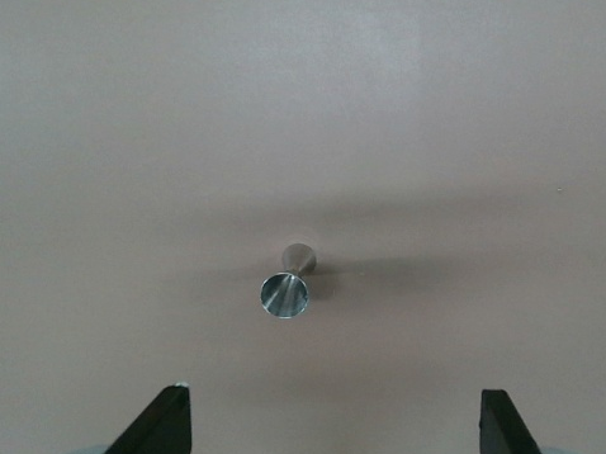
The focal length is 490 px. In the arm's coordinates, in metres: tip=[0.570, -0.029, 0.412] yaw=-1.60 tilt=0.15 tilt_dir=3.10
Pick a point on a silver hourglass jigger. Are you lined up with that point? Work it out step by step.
Silver hourglass jigger: at (284, 293)
Spot straight below the gripper: (360, 178)
Error right in the picture ≈ -0.076 m
Error up in the picture ≈ -0.096 m
Picture right, in the arm's axes = (cos(yaw), sin(yaw)) = (cos(-1.60), sin(-1.60)) = (-0.029, -1.000)
Picture up, in the arm's axes = (-sin(yaw), cos(yaw)) = (1.000, -0.029)
Move = error right * picture right + error up * picture up = -0.076 * (-0.029, -1.000) + (-0.096) * (1.000, -0.029) = (-0.094, 0.079) m
Target = tip + move = (0.570, -0.029) + (-0.094, 0.079) = (0.476, 0.050) m
Length of the move = sqrt((-0.094)^2 + 0.079^2) = 0.123 m
Lined up (within 0.02 m)? 0.123 >= 0.02, so no
